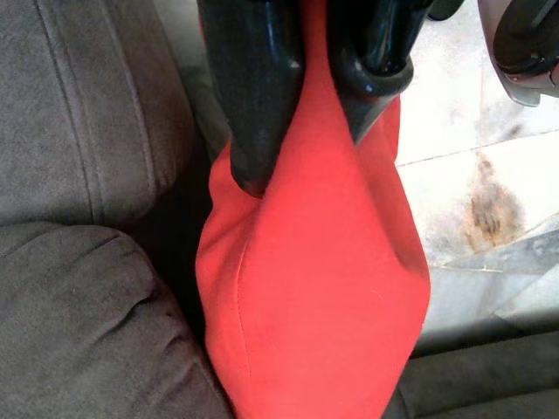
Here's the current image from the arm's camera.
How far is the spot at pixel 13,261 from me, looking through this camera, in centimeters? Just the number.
15.2
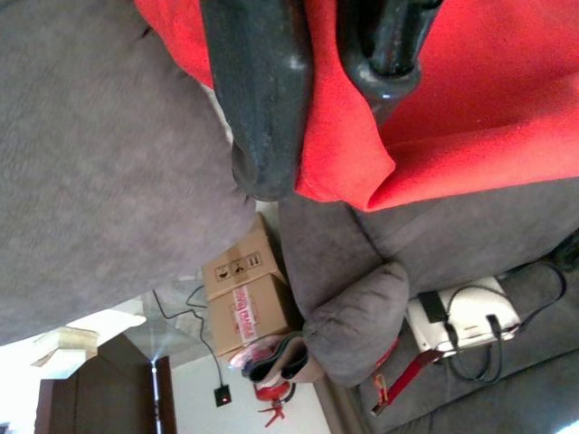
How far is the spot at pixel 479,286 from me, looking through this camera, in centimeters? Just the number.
107.5
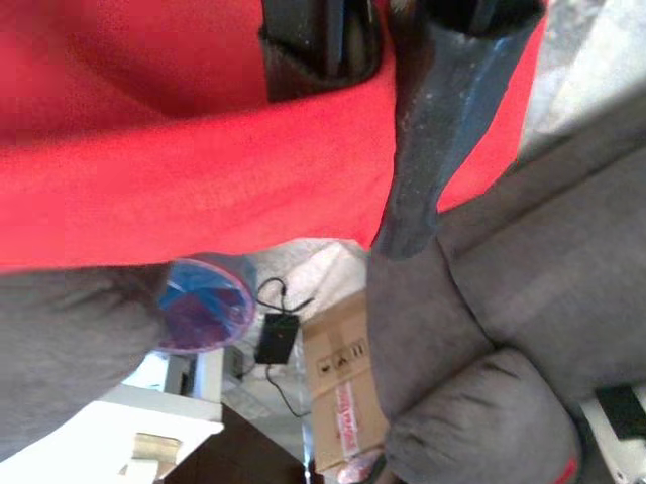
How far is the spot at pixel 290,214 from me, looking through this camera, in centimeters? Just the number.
6.9
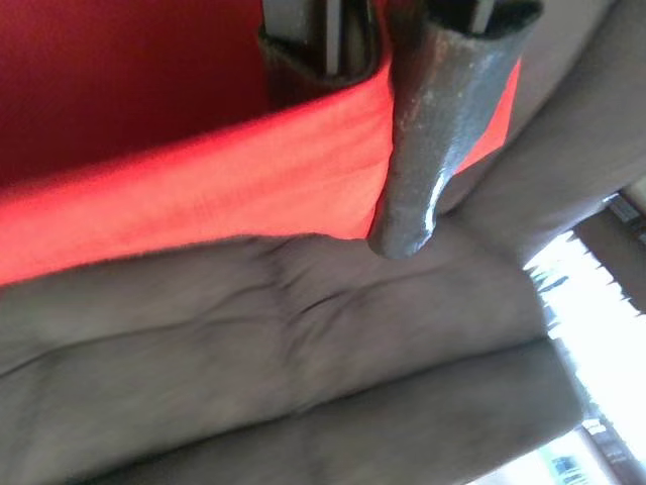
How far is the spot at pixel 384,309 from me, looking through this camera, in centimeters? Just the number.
81.1
